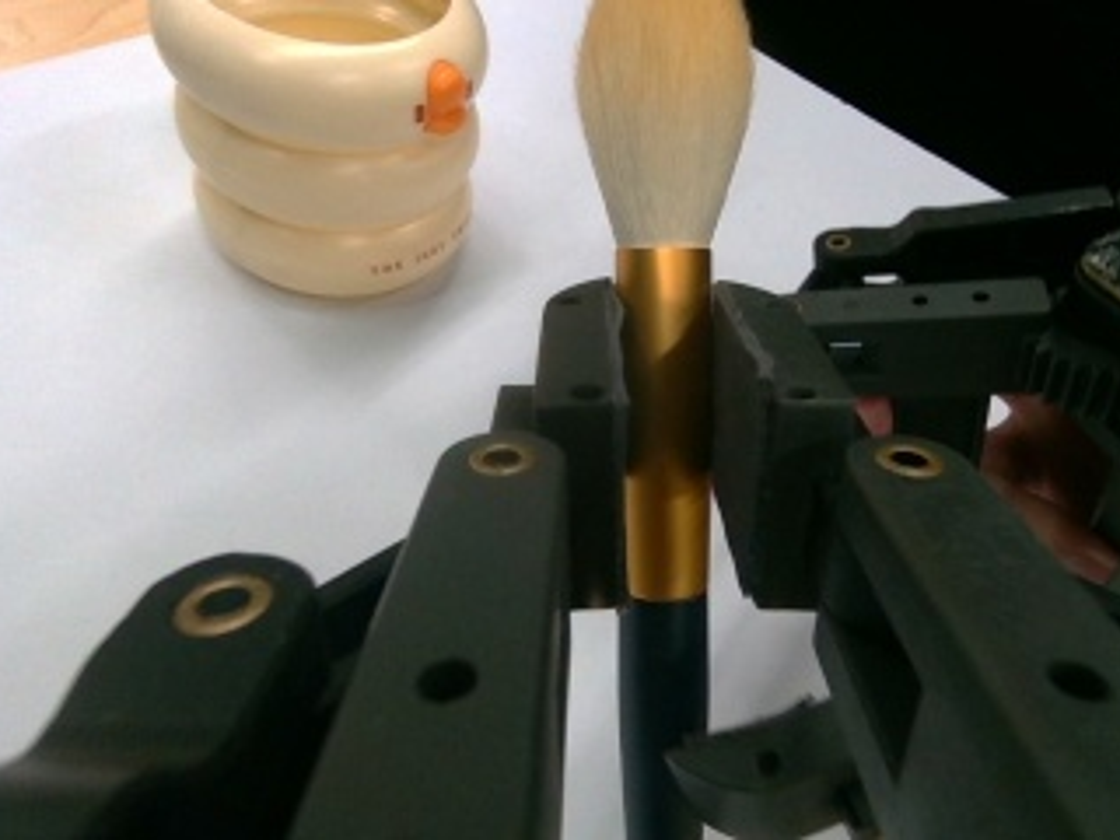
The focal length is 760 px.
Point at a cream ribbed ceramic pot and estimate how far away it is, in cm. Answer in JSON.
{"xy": [327, 127], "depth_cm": 22.6}
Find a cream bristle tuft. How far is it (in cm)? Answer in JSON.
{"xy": [666, 47], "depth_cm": 8.8}
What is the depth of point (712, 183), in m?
0.093
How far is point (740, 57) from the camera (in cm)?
9.6
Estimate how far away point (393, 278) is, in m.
0.281
